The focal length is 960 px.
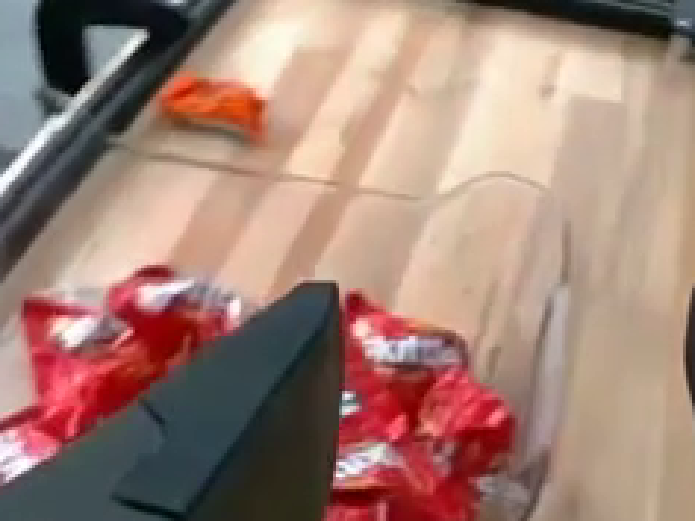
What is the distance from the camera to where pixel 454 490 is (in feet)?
1.164

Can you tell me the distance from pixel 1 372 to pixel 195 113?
0.190 m

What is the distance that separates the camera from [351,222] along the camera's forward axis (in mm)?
513

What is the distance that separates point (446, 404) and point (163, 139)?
26.5cm

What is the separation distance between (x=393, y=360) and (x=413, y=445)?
0.150ft

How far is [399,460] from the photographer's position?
1.168 ft

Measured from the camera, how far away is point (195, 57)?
2.030 ft

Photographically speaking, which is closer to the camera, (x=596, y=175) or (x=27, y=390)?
(x=27, y=390)

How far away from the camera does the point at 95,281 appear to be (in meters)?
0.480

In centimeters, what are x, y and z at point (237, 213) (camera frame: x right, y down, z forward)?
(-5.8, -2.6, 51.7)

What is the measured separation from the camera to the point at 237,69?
0.612 m

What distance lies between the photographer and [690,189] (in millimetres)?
539

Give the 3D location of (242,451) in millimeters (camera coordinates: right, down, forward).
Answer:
(-7, 13, 69)

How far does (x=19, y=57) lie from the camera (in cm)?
217.3

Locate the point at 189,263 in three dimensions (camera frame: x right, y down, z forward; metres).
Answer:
(-0.077, 0.001, 0.489)

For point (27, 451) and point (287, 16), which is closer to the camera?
point (27, 451)

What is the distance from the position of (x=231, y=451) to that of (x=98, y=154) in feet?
1.639

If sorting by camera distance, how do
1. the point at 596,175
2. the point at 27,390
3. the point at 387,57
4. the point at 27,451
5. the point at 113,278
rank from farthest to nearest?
the point at 387,57
the point at 596,175
the point at 113,278
the point at 27,390
the point at 27,451

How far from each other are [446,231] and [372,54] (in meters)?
0.172

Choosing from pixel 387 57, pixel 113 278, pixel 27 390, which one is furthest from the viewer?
pixel 387 57

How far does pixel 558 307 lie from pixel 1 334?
0.262 metres

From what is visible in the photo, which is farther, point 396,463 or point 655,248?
point 655,248

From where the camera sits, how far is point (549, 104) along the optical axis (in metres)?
0.595
